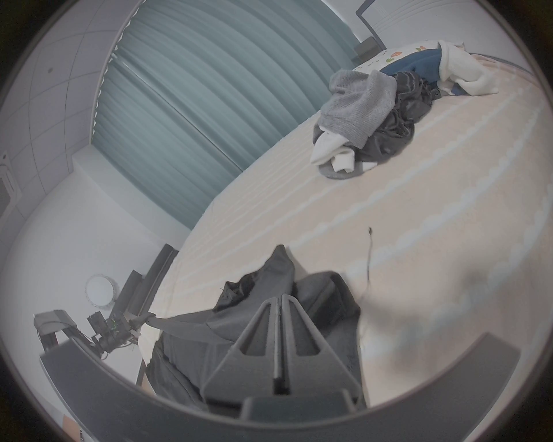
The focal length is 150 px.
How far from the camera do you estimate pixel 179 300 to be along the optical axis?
0.44 meters

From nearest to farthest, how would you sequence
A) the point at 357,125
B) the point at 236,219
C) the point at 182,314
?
1. the point at 357,125
2. the point at 182,314
3. the point at 236,219

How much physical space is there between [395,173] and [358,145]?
65 millimetres

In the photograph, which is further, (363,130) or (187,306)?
(187,306)

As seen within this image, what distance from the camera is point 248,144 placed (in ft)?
4.70

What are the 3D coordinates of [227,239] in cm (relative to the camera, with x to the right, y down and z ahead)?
(-15.4, 5.7, 45.5)

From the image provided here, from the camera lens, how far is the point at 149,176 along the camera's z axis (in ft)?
5.65

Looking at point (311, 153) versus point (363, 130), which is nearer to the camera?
point (363, 130)

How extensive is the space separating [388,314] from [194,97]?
1.91 meters

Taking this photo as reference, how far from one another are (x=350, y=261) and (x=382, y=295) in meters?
0.05

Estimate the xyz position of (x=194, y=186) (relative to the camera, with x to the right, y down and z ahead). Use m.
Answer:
(-1.105, -0.462, 1.837)

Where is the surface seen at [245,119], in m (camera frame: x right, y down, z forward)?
(-0.298, -0.985, 1.269)

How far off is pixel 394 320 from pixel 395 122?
0.864 feet

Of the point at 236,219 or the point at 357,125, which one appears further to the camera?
the point at 236,219

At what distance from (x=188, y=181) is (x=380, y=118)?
83.97 inches

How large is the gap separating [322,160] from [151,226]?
2.66 m

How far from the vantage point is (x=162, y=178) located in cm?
175.1

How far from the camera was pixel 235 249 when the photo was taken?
365 mm

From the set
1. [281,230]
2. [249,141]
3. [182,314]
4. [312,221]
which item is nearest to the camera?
[312,221]

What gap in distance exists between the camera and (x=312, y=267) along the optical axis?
0.584 ft

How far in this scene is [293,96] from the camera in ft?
3.59

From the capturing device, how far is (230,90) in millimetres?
1087

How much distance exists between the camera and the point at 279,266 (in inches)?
7.94
